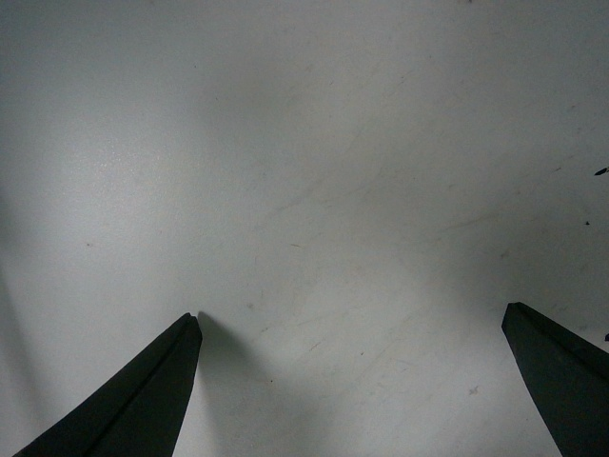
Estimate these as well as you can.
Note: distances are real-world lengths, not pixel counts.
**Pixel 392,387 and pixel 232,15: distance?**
107 mm

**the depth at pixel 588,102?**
96 mm

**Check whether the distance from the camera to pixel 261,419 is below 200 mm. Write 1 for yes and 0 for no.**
1

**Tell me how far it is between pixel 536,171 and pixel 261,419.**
100 mm

